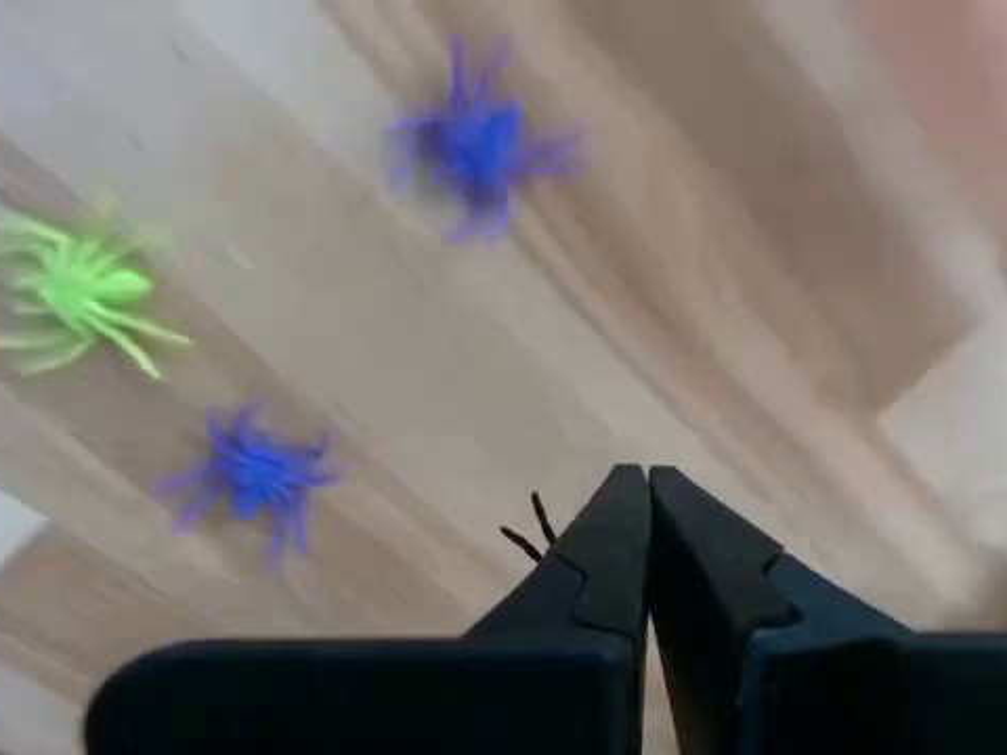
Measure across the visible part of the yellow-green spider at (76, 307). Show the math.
Actual size ≈ 2.3 cm
Edges: (75, 359), (79, 233)
Size in pixels = √((79 − 75)² + (359 − 233)²) = 126 px
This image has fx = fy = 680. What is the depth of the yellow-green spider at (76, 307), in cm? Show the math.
Distance from the camera = focal length × actual size ÷ size in pixels = 680 × 2.3 ÷ 126 = 12.4 cm
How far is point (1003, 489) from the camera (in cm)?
17.7
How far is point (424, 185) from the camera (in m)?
0.125
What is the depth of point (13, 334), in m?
0.118
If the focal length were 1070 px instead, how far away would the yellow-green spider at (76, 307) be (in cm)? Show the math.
Distance from the camera = focal length × actual size ÷ size in pixels = 1070 × 2.3 ÷ 126 = 19.5 cm
